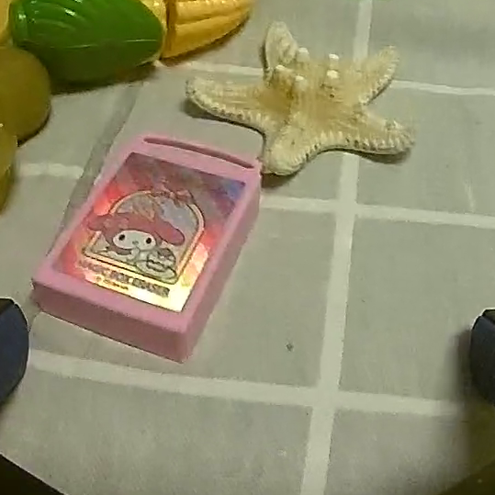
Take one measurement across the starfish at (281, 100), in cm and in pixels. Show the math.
Real size ~ 6.0 cm
Opposite edges: (206, 114), (391, 80)
Size in pixels = sqrt((391 - 206)**2 + (114 - 80)**2) = 188 px
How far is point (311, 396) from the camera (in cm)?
13.9
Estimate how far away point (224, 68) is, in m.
0.224
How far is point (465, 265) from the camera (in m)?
0.167
